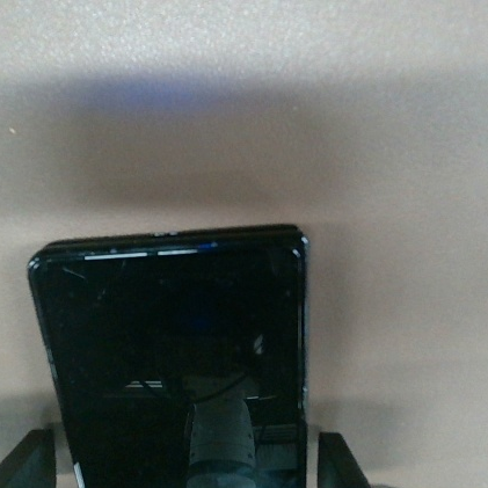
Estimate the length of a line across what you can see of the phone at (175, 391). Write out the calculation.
Physical size ~ 7.1 cm
Opposite edges: (57, 393), (305, 389)
Size in pixels = sqrt((305 - 57)**2 + (393 - 389)**2) = 248 px
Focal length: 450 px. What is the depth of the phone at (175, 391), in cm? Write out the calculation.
Depth = focal length * physical size / size in pixels = 450 * 7.1 / 248 = 12.9 cm
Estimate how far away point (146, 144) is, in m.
0.110
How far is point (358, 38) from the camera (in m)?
0.102
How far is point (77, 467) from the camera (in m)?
0.138
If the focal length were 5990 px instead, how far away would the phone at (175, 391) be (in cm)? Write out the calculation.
Depth = focal length * physical size / size in pixels = 5990 * 7.1 / 248 = 171.5 cm
